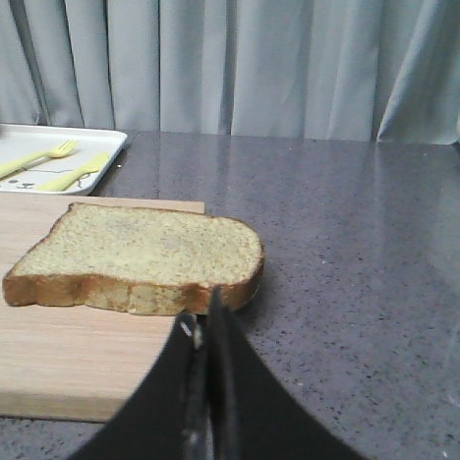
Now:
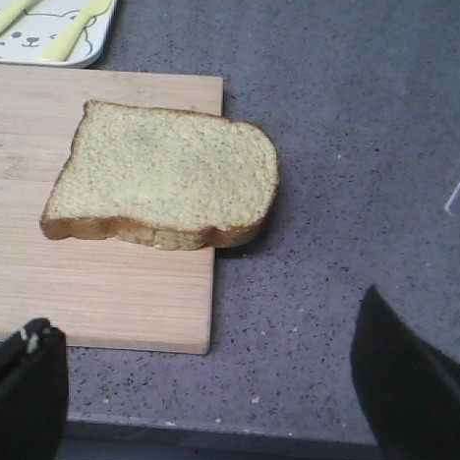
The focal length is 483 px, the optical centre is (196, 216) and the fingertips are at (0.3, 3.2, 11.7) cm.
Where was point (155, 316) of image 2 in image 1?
[124, 372]
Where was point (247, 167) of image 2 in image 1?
[230, 245]
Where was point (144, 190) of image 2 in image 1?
[122, 257]
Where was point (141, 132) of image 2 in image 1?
[123, 221]
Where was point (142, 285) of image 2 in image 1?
[110, 344]
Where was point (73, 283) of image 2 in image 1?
[29, 342]
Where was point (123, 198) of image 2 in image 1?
[98, 262]
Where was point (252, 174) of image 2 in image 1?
[236, 250]
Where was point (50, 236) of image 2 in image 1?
[11, 300]
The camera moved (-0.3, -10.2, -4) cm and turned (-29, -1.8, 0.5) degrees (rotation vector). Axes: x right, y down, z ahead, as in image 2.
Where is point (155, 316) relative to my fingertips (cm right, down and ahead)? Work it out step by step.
Same point in image 1: (124, 372)
Lens distortion: small
Without the rotation = (124, 372) rotated by (29, 1.8, -0.5) degrees = (142, 122)
Shift in y = 122 − 316 = -194 px
Pixels from centre = 122 − 216 = -94 px
Depth = (focal length × move down − pixels from centre × move ahead) / shift = (483 × (-10.2) − (-94) × (-4)) / (-194) = (-4926.6 − 376) / (-194) = -5302.6 / (-194) = 27.3 cm
Right of the camera = (x − centre x) × depth / focal length = (155 − 196) × 27.3 / 483 = -2.3 cm
Down from the camera = (y − centre y) × depth / focal length = (316 − 216) × 27.3 / 483 = 5.7 cm
From the fingertips = (right, down, depth) − fingertips = (-2.3, 5.7, 27.3) − (0.3, 3.2, 11.7) = (-2.6, 2.5, 15.6) cm
Is that point where the fingertips would close? no
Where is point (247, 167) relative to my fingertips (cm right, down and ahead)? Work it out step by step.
Same point in image 1: (230, 245)
Lens distortion: small
Without the rotation = (230, 245) rotated by (29, 1.8, -0.5) degrees = (249, -16)
Shift in y = -16 − 167 = -183 px
Pixels from centre = -16 − 216 = -232 px
Depth = (focal length × move down − pixels from centre × move ahead) / shift = (483 × (-10.2) − (-232) × (-4)) / (-183) = (-4926.6 − 928) / (-183) = -5854.6 / (-183) = 32.0 cm
Right of the camera = (x − centre x) × depth / focal length = (247 − 196) × 32.0 / 483 = 3.4 cm
Down from the camera = (y − centre y) × depth / focal length = (167 − 216) × 32.0 / 483 = -3.2 cm
From the fingertips = (right, down, depth) − fingertips = (3.4, -3.2, 32.0) − (0.3, 3.2, 11.7) = (3.1, -6.4, 20.3) cm
Is that point where the fingertips would close? no
